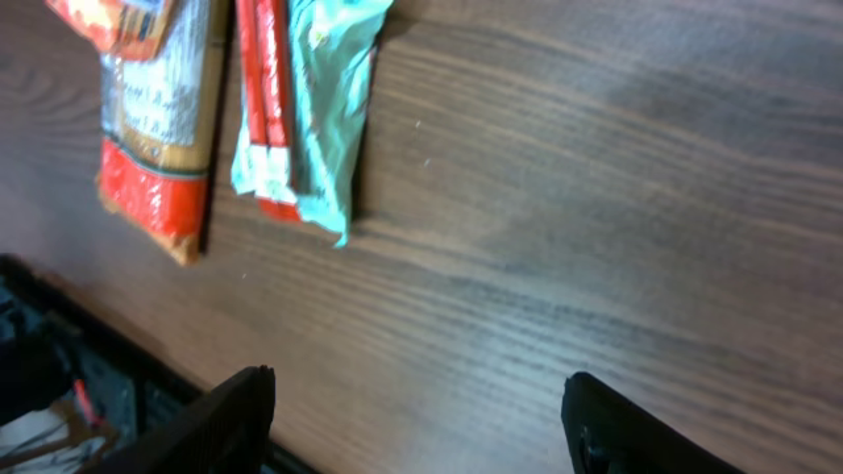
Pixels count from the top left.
Operator: Is the target, the long orange pasta package seen at (160,91), left or right of where the fingers are?
Robot: left
Operator: What's the move from fingertips to the teal packet seen at (335,25), per gripper axis? Use centimetres. A rough figure will do. Don't use digits.
Robot: three centimetres left; eight centimetres up; eleven centimetres forward
Operator: Does the TCP fall short of the long orange pasta package seen at (160,91) after 30 centimetres along its heading? (yes/no)
Robot: no
Operator: Robot, how far up or down in your own frame do you need to shift to line up with the long orange pasta package seen at (160,91)? Use centimetres. A rough figure will do. Don't use digits.
Robot: five centimetres up
